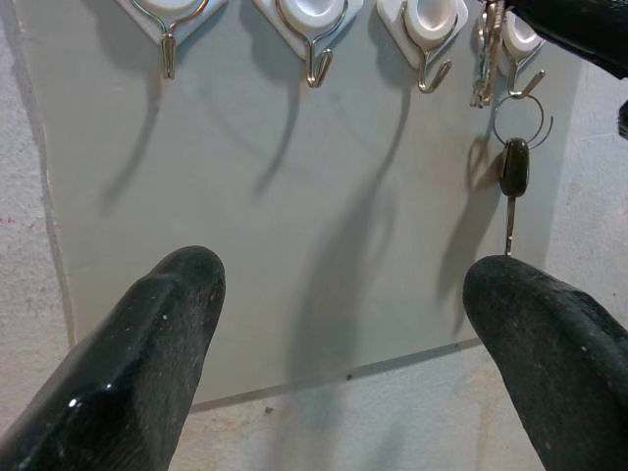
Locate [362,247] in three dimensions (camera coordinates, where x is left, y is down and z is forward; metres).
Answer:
(-0.027, 0.010, 0.233)

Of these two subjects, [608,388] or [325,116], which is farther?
[325,116]

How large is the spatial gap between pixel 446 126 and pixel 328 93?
0.076m

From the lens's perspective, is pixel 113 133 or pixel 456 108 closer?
pixel 113 133

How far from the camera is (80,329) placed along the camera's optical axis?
7.54 inches

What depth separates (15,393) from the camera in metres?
0.189

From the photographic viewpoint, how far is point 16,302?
179 mm

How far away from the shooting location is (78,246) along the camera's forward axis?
0.181 metres

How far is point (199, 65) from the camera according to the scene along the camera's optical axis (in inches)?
6.95

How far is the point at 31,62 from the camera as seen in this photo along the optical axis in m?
0.156

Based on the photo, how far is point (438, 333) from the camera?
0.900 feet

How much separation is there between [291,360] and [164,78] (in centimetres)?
16.5

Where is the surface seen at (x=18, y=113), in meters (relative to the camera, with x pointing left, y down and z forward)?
(0.119, -0.047, 0.160)

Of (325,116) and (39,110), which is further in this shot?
(325,116)

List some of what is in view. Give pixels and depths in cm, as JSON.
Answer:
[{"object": "grey board", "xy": [294, 245], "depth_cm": 21.7}, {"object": "keys", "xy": [512, 177], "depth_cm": 23.7}]

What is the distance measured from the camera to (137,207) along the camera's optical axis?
0.185 m

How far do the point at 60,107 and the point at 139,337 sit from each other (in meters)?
0.144

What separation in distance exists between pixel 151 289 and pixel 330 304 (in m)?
0.170
